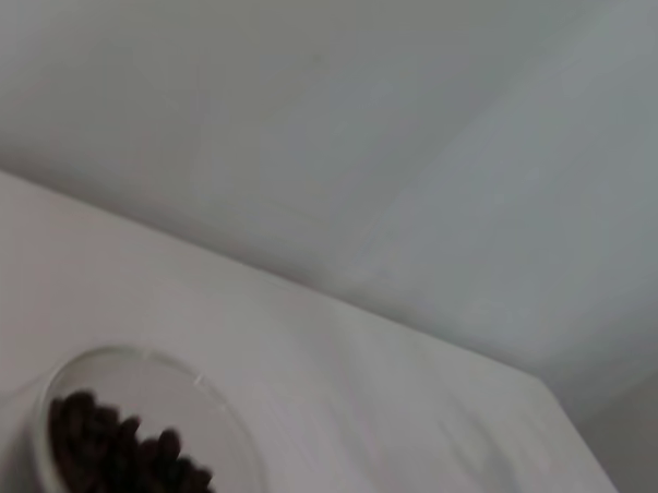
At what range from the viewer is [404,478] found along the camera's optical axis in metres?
0.452

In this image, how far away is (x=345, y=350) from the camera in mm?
519

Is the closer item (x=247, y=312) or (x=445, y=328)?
(x=247, y=312)

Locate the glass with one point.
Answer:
[208, 421]

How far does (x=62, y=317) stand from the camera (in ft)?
1.048

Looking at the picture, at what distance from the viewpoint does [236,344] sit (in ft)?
1.349

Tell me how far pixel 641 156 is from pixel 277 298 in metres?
0.354

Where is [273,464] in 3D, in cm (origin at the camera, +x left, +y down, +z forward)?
(3.0, 11.8, 36.0)

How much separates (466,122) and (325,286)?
0.185 metres

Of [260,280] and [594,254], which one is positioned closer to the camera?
[260,280]

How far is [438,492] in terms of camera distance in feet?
1.557

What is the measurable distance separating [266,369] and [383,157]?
0.176 metres

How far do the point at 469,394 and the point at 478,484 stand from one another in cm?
13.4

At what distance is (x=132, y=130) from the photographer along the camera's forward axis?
39.2 cm

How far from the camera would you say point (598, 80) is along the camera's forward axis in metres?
0.506

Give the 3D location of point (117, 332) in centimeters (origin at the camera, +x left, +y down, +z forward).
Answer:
(10.8, 4.4, 33.9)

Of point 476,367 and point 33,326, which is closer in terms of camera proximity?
point 33,326

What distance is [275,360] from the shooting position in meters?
0.432
